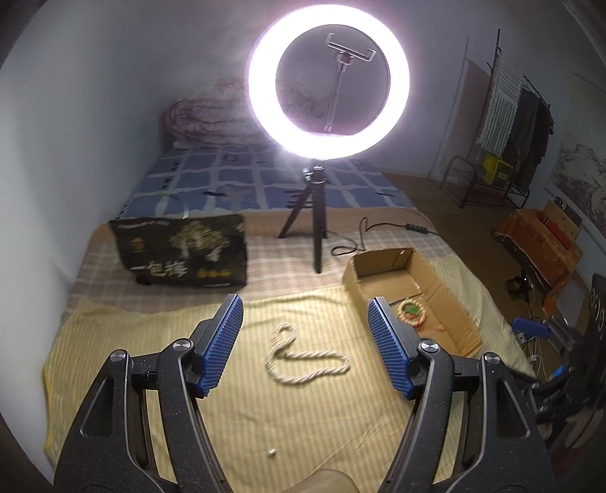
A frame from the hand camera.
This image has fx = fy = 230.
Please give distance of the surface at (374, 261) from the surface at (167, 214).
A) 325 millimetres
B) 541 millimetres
B)

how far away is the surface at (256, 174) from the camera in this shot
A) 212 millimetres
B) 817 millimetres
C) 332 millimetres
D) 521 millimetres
B)

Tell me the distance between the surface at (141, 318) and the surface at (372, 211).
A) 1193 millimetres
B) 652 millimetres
B)

